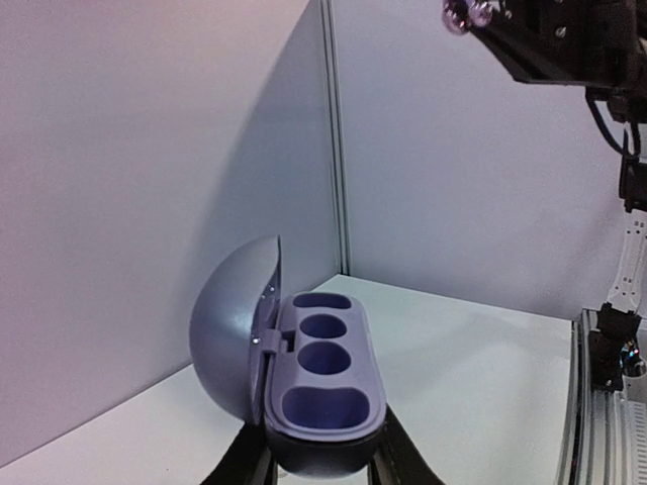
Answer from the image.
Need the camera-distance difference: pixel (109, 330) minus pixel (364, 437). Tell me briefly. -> Roughly 18.4 inches.
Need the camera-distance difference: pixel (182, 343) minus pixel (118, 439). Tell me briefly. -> Roughly 8.3 inches.
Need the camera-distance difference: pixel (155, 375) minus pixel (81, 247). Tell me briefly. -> Roughly 5.4 inches.
